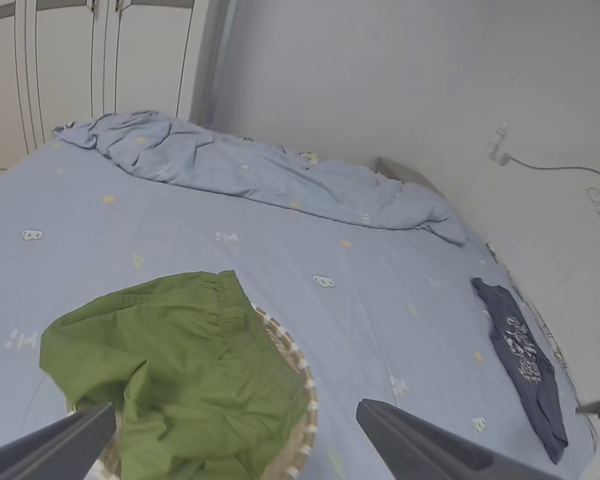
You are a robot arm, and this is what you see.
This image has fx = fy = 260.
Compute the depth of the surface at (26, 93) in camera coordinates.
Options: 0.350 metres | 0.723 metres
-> 0.723 metres
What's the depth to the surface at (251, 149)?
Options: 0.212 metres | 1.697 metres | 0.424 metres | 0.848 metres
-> 0.848 metres
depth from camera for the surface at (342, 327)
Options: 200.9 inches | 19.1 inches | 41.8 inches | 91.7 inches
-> 19.1 inches
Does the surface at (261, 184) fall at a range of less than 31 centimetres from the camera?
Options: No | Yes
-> No
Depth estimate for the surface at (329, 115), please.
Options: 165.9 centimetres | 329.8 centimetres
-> 165.9 centimetres
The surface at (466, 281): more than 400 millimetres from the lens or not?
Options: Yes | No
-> Yes
